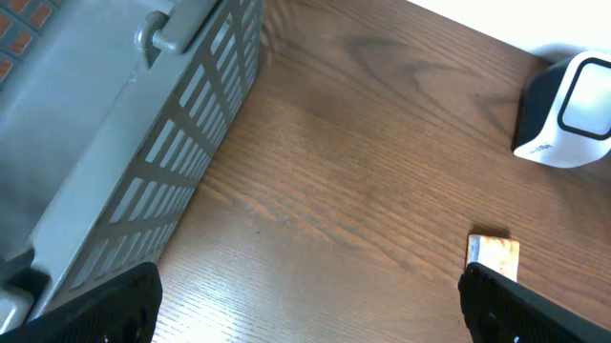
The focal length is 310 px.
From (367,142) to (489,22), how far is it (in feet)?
0.80

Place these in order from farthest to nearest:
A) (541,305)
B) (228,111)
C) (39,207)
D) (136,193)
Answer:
(39,207), (228,111), (136,193), (541,305)

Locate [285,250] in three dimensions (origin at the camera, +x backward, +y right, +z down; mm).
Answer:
(-367, -25, 92)

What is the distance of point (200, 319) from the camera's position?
0.35 m

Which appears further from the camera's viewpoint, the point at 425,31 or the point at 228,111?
the point at 425,31

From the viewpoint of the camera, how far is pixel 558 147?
1.212 feet

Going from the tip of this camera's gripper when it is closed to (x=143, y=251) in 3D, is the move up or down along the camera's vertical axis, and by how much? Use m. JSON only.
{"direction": "down", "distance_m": 0.033}

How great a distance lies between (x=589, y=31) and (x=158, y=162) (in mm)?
510

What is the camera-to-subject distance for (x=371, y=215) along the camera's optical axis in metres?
0.39

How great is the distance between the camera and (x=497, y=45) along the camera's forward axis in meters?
0.44

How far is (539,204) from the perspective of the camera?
1.361 feet

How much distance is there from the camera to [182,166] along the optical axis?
0.25 m

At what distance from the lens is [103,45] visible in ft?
1.23

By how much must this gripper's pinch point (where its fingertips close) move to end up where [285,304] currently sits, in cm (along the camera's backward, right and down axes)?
(-26.4, -2.4, 12.0)

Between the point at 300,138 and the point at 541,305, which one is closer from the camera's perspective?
the point at 541,305

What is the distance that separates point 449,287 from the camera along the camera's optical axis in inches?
15.22

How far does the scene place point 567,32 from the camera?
393mm

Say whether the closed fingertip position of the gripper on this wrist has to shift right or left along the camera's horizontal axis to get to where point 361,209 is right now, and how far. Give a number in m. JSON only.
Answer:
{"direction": "right", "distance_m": 0.068}

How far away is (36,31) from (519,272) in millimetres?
661

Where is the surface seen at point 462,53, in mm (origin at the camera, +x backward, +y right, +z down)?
(-430, 217, -166)

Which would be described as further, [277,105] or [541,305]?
[277,105]

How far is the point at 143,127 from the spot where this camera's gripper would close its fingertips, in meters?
0.12

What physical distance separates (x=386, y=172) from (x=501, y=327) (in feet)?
1.08

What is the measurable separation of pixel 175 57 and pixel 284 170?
0.742ft

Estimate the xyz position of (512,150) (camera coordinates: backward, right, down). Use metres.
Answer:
(-0.419, 0.279, -0.030)

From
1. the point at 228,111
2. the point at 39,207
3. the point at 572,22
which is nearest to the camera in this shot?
the point at 228,111

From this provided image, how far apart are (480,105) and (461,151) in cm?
7.3
